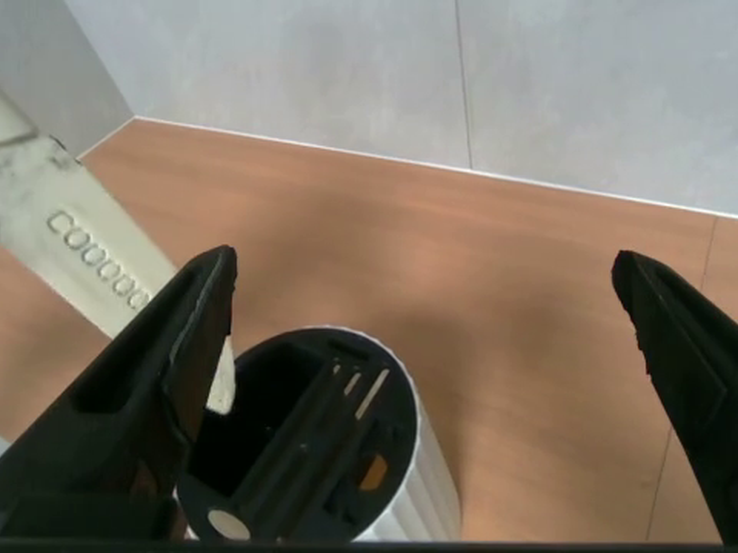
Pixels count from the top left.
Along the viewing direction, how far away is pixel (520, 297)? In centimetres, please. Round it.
57 cm.
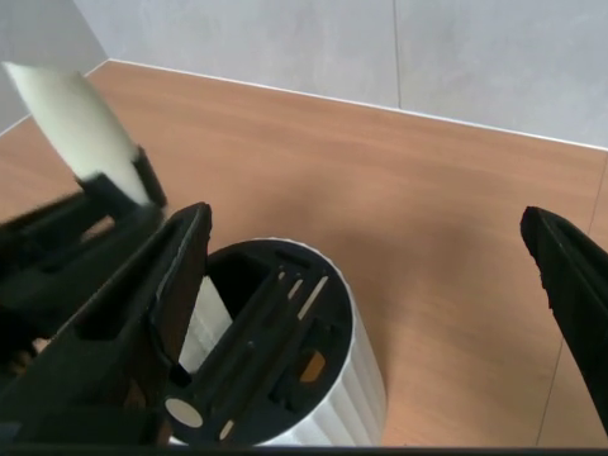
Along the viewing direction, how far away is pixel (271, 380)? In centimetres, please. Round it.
25 cm.
